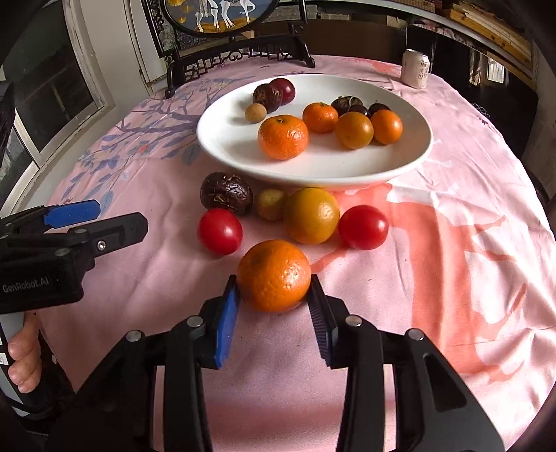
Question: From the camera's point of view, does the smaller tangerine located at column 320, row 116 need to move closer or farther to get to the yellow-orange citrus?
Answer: Closer.

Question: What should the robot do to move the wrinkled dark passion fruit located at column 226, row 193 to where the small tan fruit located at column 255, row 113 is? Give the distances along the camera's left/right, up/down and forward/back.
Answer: Right by 1.0 centimeters, up by 10.9 centimeters and forward by 8.5 centimeters.

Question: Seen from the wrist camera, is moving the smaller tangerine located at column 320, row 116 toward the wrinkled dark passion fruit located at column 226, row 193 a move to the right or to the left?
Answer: Left.

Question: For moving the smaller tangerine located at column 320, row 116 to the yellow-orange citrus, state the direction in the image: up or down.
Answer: Down.

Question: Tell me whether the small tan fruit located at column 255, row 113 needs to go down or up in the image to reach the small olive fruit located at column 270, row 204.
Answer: Down.

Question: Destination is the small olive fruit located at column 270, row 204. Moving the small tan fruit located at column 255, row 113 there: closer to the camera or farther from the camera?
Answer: Closer.

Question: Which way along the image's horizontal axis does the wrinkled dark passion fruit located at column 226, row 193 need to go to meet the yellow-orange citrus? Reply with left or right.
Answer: Right.

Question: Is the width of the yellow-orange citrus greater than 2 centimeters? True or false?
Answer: True.

